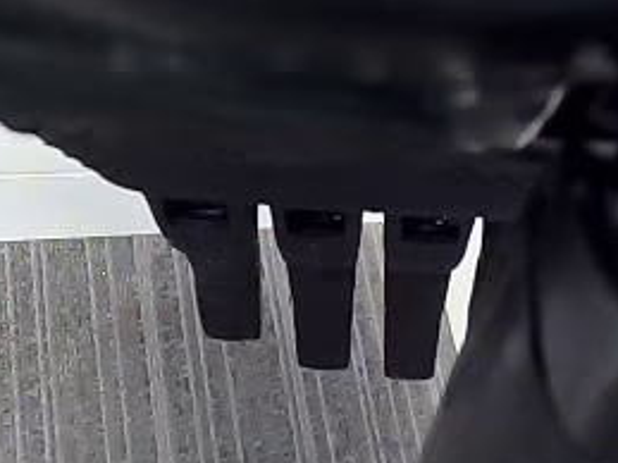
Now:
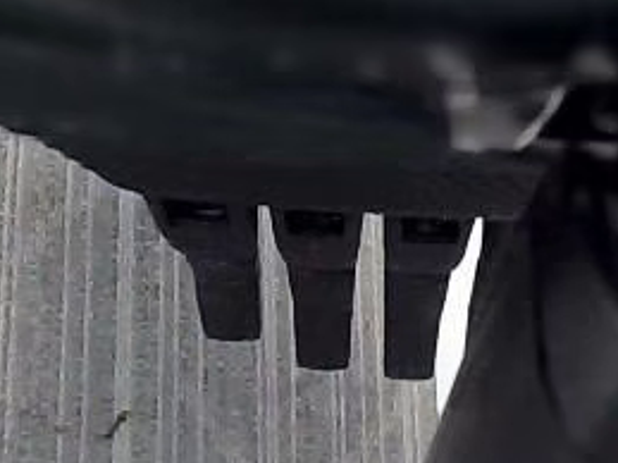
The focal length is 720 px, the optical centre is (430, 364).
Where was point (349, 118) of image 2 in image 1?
on the gripper
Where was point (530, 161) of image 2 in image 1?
on the gripper
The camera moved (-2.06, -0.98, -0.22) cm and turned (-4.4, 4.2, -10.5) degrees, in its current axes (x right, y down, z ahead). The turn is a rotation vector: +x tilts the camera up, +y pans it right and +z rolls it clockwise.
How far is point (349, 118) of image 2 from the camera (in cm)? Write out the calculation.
Same point in image 1: it moves with the camera, so can't triangulate
Depth ~ 5.7 cm
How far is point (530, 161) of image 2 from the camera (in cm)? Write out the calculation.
Same point in image 1: it moves with the camera, so can't triangulate
Depth ~ 7.1 cm
